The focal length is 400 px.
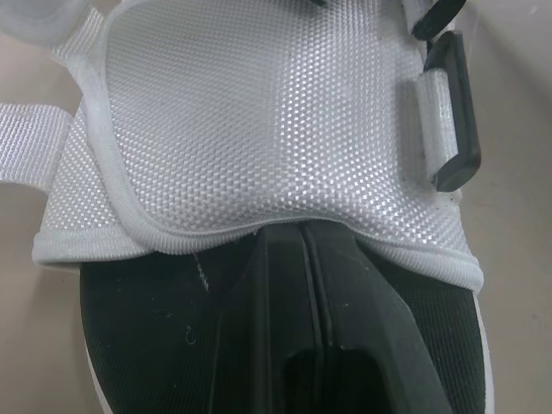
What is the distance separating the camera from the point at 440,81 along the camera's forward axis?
0.322 feet

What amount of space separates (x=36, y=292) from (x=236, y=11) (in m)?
0.103

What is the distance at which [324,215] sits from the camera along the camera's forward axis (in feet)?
0.276

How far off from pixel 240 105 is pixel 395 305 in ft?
0.212

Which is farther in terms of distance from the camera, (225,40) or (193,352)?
(225,40)

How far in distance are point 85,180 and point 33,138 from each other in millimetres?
33

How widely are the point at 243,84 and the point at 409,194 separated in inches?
2.05

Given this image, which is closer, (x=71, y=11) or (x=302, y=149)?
(x=302, y=149)

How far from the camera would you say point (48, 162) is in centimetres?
12.4

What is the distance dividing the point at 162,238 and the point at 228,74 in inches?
1.97

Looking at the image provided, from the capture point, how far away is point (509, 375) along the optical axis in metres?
0.089

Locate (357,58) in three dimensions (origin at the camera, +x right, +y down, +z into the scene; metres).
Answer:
(0.022, -0.041, 0.110)

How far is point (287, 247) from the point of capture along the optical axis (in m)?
0.071

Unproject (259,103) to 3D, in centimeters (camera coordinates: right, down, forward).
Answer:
(-0.4, -2.6, 10.2)

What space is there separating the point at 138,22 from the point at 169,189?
68 millimetres

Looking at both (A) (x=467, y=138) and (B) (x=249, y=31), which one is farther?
(B) (x=249, y=31)

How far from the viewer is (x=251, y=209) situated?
86 mm

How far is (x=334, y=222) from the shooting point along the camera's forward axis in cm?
7.9

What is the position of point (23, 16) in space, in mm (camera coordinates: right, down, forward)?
(-77, -58, 118)

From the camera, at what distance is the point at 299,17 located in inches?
4.45

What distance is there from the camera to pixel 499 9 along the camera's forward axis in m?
0.197
